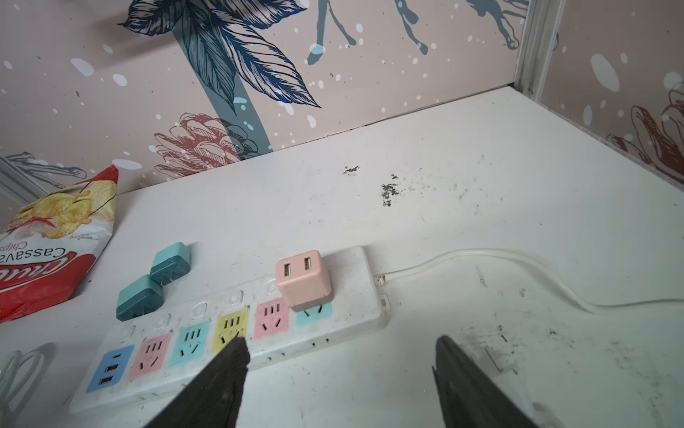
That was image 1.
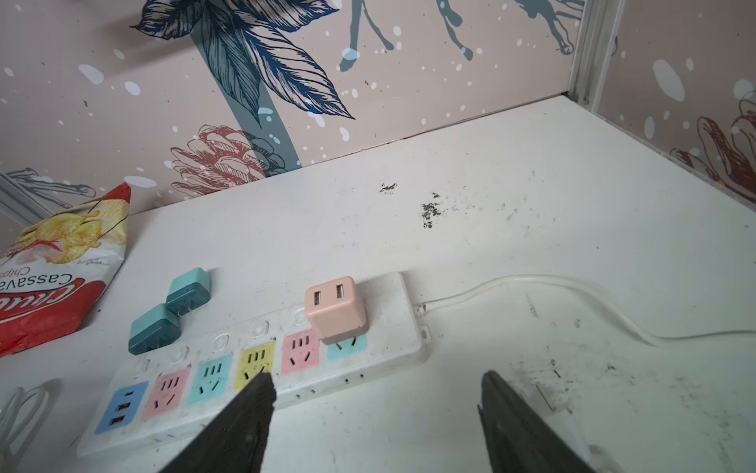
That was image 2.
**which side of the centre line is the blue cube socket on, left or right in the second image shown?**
Left.

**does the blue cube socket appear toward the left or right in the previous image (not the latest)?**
Left.

